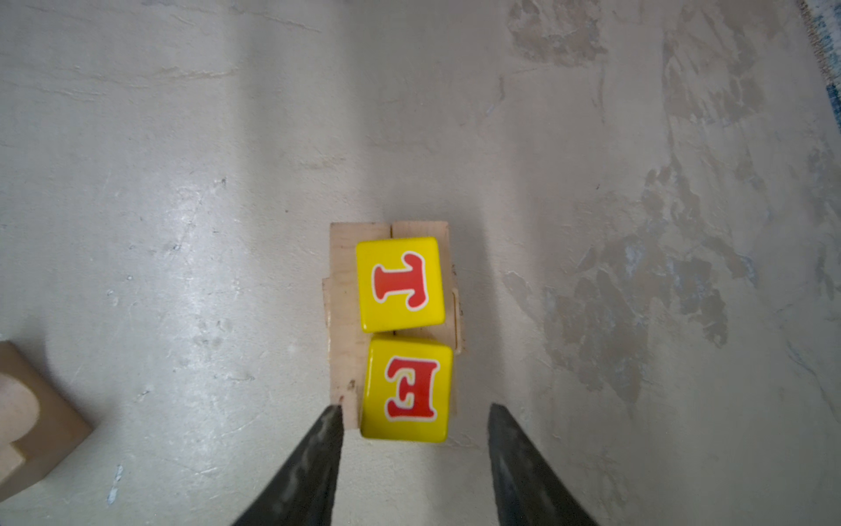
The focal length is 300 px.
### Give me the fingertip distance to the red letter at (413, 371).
1.6 cm.

